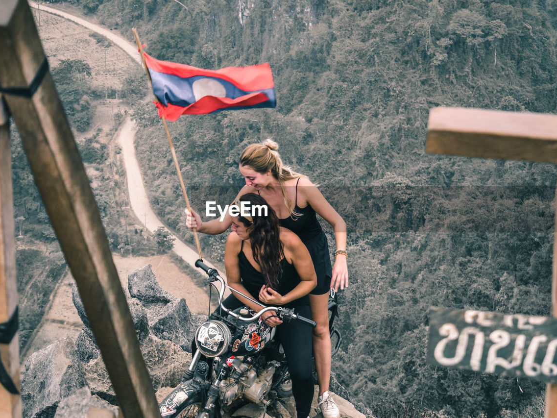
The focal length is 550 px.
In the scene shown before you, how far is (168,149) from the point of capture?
27.6 meters

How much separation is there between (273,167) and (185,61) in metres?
32.0

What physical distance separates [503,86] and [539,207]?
11.9 m

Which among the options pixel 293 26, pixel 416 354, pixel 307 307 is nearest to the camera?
pixel 307 307

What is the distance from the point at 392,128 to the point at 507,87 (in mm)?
5978

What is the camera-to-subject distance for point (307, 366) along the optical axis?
300 centimetres

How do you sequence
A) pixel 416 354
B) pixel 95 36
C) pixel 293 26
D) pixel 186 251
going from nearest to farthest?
pixel 416 354, pixel 186 251, pixel 293 26, pixel 95 36

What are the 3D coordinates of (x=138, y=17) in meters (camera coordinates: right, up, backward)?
(-9.93, 13.58, -38.78)

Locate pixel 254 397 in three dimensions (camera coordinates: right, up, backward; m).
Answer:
(-0.14, -1.06, -3.07)

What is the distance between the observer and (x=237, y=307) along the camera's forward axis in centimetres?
312

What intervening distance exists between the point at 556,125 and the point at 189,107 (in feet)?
7.60

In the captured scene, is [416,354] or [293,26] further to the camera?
[293,26]

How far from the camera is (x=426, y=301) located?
15.5 m

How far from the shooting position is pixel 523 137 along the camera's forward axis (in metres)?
1.26

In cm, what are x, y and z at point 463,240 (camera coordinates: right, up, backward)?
(556, -96, -1634)

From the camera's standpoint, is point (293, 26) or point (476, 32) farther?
point (293, 26)

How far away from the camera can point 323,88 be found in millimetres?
27943

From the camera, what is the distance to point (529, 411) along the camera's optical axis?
10.8m

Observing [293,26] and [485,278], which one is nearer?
[485,278]

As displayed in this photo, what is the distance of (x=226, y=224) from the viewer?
3.14 metres

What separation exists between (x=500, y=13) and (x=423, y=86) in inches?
185

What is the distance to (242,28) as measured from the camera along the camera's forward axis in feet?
108

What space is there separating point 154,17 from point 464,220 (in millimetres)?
29532
